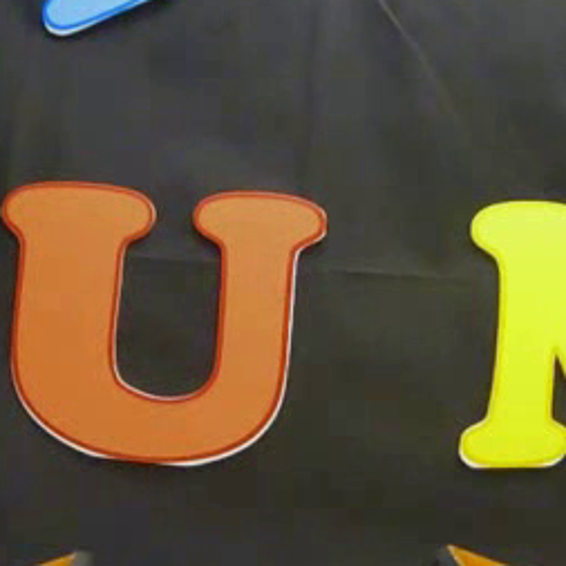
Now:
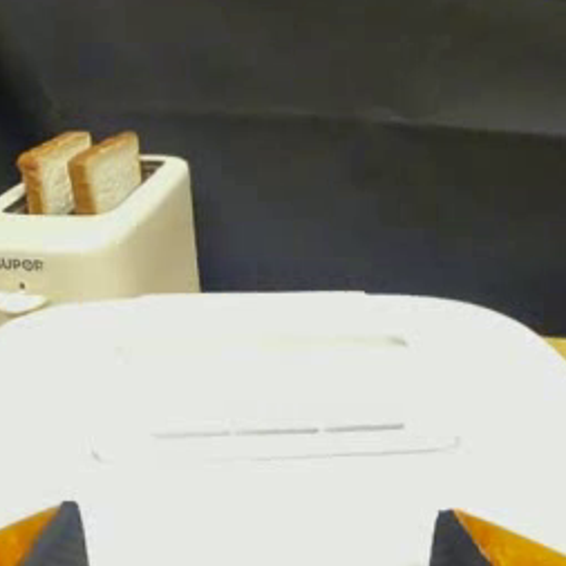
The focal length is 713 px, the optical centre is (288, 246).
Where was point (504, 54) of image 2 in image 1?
[423, 534]
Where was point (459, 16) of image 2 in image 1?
[380, 504]
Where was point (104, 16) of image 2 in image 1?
[27, 484]
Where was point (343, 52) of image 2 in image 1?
[262, 541]
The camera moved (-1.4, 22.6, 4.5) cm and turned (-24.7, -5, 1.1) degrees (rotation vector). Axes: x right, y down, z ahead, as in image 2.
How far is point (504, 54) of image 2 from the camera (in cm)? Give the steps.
Match in image 1: (423, 534)
Lens distortion: too large to triangulate
Depth ≈ 61.5 cm
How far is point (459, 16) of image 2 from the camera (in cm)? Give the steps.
Match in image 1: (380, 504)
Lens distortion: too large to triangulate
Depth ≈ 60.7 cm
